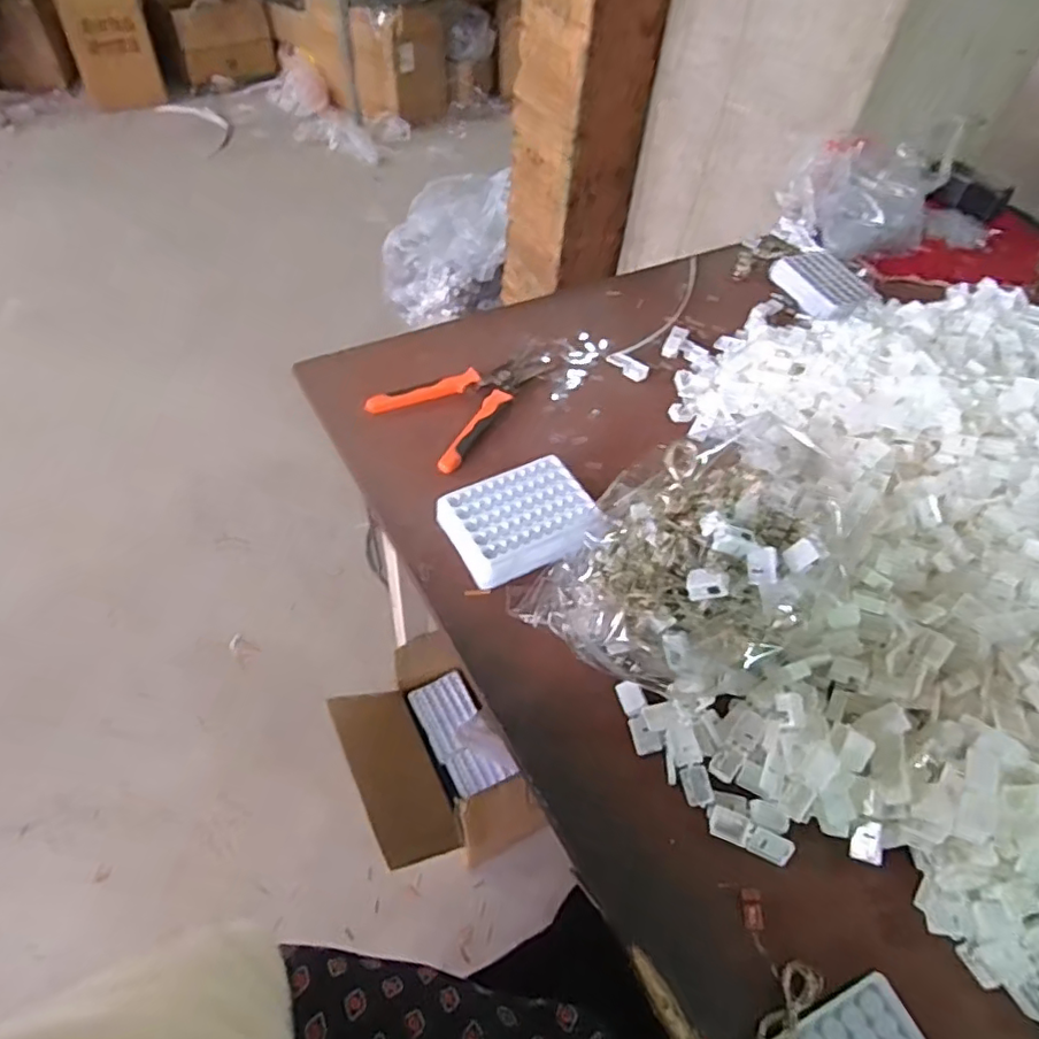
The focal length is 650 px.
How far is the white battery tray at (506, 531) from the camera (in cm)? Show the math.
Edges: (456, 551), (588, 493)
True size parallel to the image plane ≈ 13.2 cm
Apparent size = √((588 − 456)² + (551 − 493)²) = 144 px
Depth = focal length × true size / apparent size = 650 × 13.2 / 144 = 59.6 cm
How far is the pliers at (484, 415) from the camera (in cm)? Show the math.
Edges: (547, 355), (437, 470)
True size parallel to the image plane ≈ 17.5 cm
Apparent size = √((547 − 437)² + (470 − 355)²) = 159 px
Depth = focal length × true size / apparent size = 650 × 17.5 / 159 = 71.5 cm
